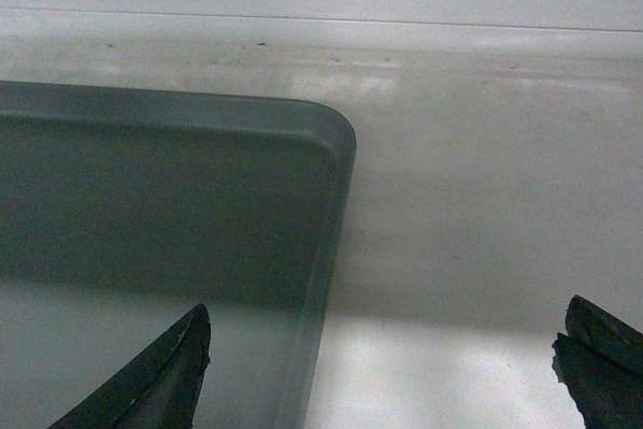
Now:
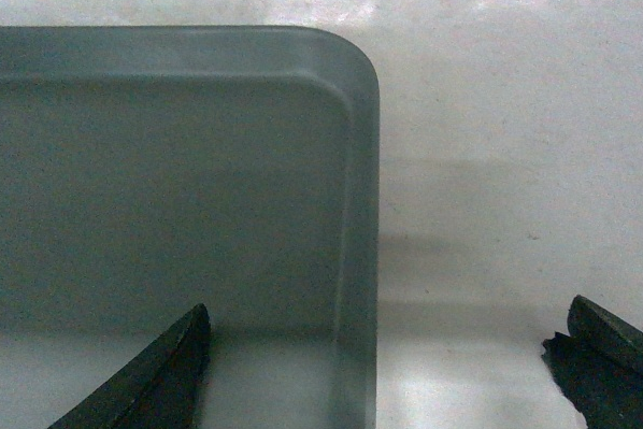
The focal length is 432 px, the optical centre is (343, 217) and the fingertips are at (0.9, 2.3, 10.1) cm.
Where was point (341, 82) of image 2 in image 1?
[332, 140]
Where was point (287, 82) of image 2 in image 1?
[293, 138]
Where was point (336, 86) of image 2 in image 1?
[328, 143]
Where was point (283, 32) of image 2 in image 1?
[295, 104]
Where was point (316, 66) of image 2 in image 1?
[316, 129]
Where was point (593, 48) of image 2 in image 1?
[527, 131]
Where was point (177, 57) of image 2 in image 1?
[215, 116]
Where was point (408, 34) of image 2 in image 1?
[389, 111]
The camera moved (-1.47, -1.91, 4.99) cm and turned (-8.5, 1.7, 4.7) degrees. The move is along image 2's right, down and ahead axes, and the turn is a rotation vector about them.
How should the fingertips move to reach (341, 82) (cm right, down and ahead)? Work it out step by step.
Match in image 1: (332, 140)
Lens distortion: small
Without the rotation = (332, 140) rotated by (8.5, -1.7, -4.7) degrees = (309, 73)
Disparity in x = 309 - 341 = -32 px
Pixels from centre = 309 - 343 = -34 px
Depth = (focal length * move right - pixels from centre * move ahead) / disparity = (432 * (-1.47) - (-34) * 4.99) / (-32) = (-635.04 - (-169.66)) / (-32) = -465.38 / (-32) = 14.5 cm
Right of the camera = (x - centre x) * depth / focal length = (341 - 343) * 14.5 / 432 = -0.1 cm
Down from the camera = (y - centre y) * depth / focal length = (82 - 217) * 14.5 / 432 = -4.5 cm
From the fingertips = (right, down, depth) - fingertips = (-0.1, -4.5, 14.5) - (0.9, 2.3, 10.1) = (-1.0, -6.8, 4.4) cm
Between the fingers? no
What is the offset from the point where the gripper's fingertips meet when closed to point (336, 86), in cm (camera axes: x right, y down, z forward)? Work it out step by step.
Match in image 1: (328, 143)
Lens distortion: small
Without the rotation = (328, 143) rotated by (8.5, -1.7, -4.7) degrees = (305, 77)
Disparity in x = 305 - 336 = -31 px
Pixels from centre = 305 - 343 = -38 px
Depth = (focal length * move right - pixels from centre * move ahead) / disparity = (432 * (-1.47) - (-38) * 4.99) / (-31) = (-635.04 - (-189.62)) / (-31) = -445.42 / (-31) = 14.4 cm
Right of the camera = (x - centre x) * depth / focal length = (336 - 343) * 14.4 / 432 = -0.2 cm
Down from the camera = (y - centre y) * depth / focal length = (86 - 217) * 14.4 / 432 = -4.4 cm
From the fingertips = (right, down, depth) - fingertips = (-0.2, -4.4, 14.4) - (0.9, 2.3, 10.1) = (-1.1, -6.7, 4.3) cm
Between the fingers? no
